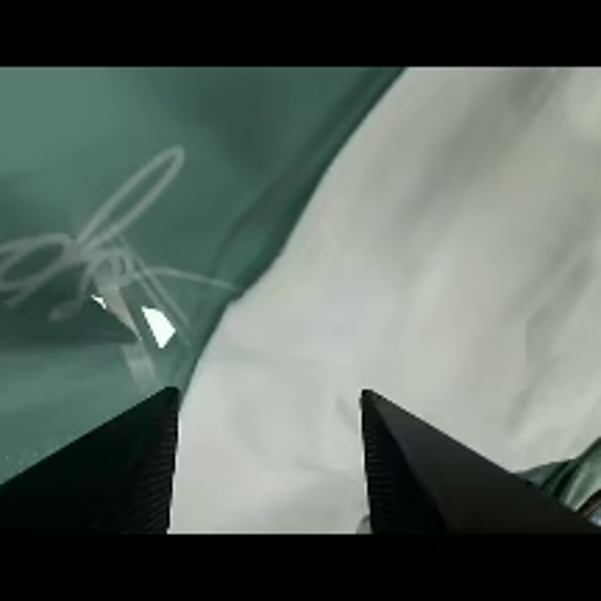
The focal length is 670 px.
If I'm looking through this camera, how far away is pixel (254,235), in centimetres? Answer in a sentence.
Relative to the camera, pixel (254,235) sits at a depth of 18.4cm.

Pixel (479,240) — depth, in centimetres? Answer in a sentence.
In this image, the depth of pixel (479,240) is roughly 27.5cm.

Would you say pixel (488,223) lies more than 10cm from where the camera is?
yes

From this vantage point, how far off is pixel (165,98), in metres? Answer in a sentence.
The distance between the lens and pixel (165,98) is 0.140m.

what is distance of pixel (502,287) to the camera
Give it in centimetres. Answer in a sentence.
Pixel (502,287) is at a depth of 31.9cm.

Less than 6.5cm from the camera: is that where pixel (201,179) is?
no

